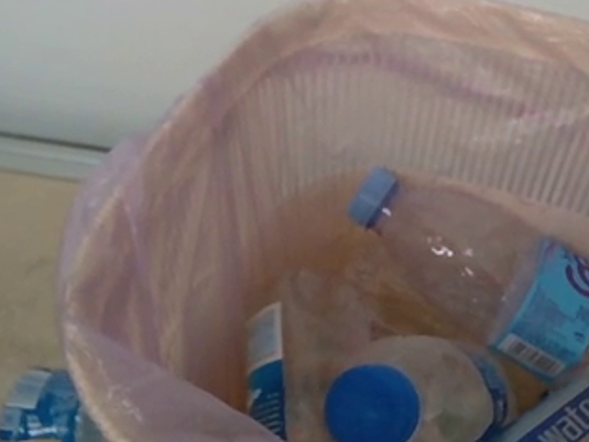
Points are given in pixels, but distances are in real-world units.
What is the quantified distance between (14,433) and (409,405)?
29.0 cm

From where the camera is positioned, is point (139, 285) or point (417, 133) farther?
point (417, 133)

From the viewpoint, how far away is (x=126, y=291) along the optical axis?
0.801ft

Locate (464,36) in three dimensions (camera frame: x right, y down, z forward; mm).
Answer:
(76, -83, 324)

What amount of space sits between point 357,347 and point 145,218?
14.5 centimetres

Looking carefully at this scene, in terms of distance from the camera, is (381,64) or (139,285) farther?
(381,64)

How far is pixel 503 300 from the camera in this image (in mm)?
367

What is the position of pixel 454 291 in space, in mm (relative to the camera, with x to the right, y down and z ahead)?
(83, 36, 377)

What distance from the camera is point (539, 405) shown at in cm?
32.4

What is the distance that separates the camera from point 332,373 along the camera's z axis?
345 millimetres

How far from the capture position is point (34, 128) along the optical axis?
79.8 centimetres

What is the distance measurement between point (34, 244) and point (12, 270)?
29 mm

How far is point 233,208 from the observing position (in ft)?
1.061

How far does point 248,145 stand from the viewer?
326 millimetres

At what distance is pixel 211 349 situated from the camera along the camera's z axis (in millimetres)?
326

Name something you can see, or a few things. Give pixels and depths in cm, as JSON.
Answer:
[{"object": "pink bin", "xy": [522, 27], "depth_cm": 31.7}]

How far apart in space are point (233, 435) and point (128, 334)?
6.3 cm

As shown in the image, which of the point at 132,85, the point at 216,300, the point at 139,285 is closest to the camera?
the point at 139,285
